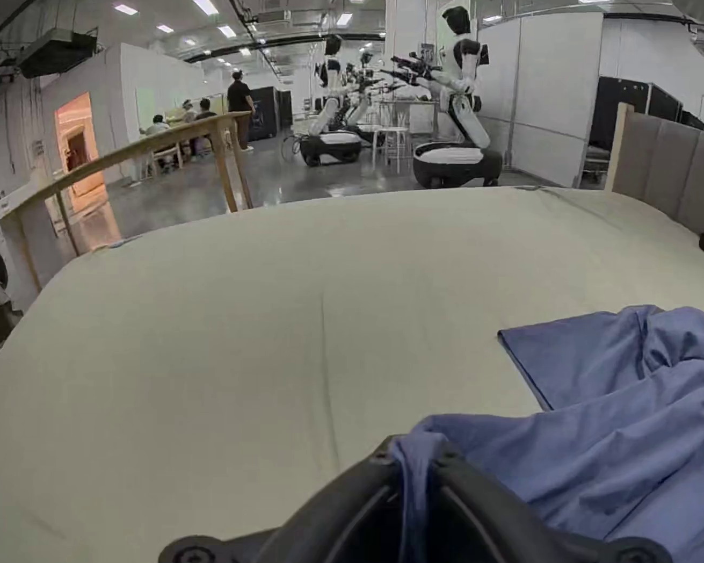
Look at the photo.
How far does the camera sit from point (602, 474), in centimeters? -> 13.4 centimeters
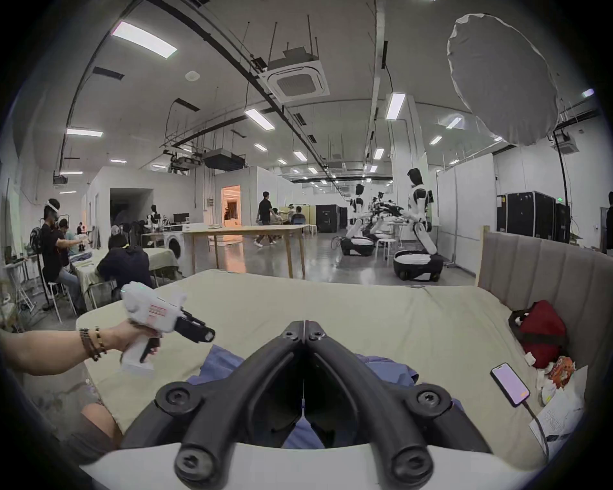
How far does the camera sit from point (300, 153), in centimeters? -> 710.7 centimeters
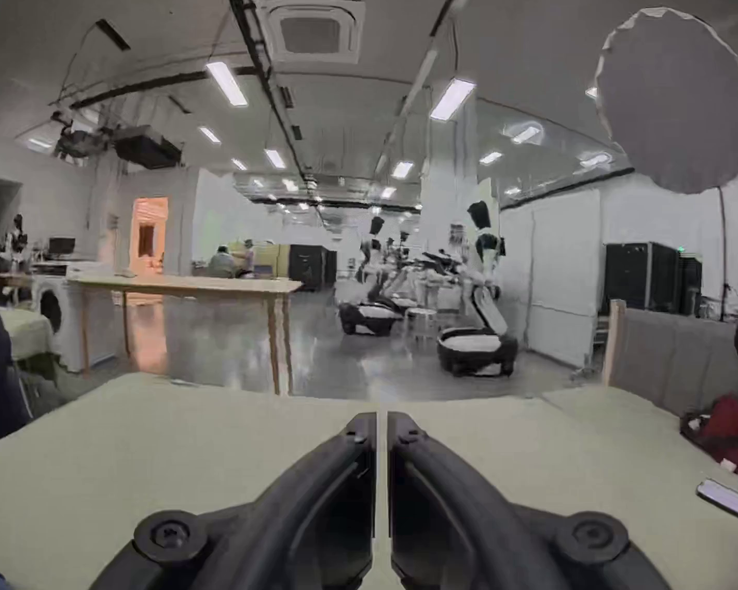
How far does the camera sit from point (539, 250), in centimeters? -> 299.4 centimeters
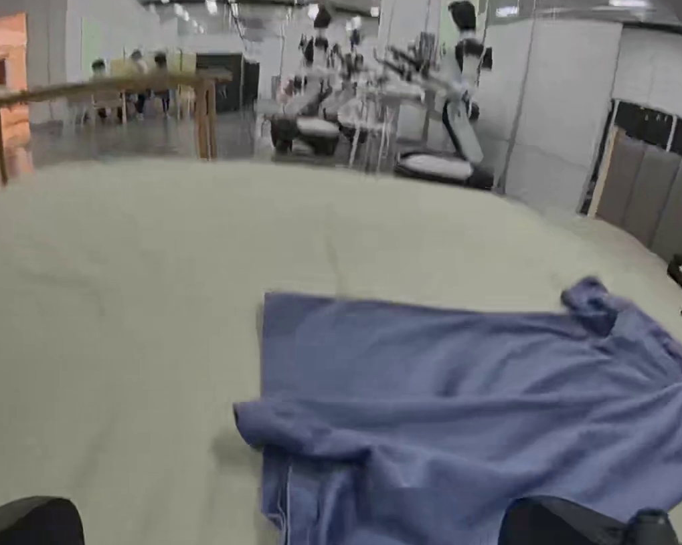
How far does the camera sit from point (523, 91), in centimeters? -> 314.0 centimeters
